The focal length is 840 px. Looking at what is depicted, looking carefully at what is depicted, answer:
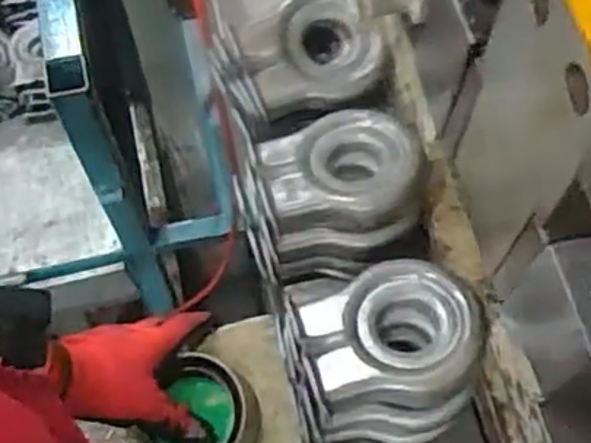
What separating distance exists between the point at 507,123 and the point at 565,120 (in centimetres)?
4.1

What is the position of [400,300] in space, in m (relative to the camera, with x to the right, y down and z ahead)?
(0.072, 0.055, 0.583)

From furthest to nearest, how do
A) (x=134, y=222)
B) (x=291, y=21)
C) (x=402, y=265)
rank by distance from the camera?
1. (x=134, y=222)
2. (x=291, y=21)
3. (x=402, y=265)

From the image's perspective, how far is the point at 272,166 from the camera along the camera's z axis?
60.6cm

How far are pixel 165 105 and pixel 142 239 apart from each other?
0.899m

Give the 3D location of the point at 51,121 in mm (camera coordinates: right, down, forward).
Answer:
(-347, -143, 1177)

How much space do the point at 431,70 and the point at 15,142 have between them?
712 millimetres

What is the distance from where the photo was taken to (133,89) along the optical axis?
180.0 cm

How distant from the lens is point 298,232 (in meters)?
0.600

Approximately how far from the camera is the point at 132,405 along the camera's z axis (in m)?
0.556

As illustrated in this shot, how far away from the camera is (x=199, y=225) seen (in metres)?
1.118

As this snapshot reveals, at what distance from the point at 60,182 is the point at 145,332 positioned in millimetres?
597

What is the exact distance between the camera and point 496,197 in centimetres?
64.3

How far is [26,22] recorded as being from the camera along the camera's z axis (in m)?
1.153

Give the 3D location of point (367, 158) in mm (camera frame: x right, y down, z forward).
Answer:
(53, -48, 632)

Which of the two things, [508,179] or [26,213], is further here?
[26,213]

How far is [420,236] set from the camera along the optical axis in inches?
25.11

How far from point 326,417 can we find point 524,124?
25.9 cm

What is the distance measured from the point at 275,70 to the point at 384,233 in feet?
0.494

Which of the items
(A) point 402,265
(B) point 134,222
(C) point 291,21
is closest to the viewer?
(A) point 402,265

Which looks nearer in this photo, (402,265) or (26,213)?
(402,265)

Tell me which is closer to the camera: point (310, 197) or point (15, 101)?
point (310, 197)

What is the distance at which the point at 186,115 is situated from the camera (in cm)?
193.5
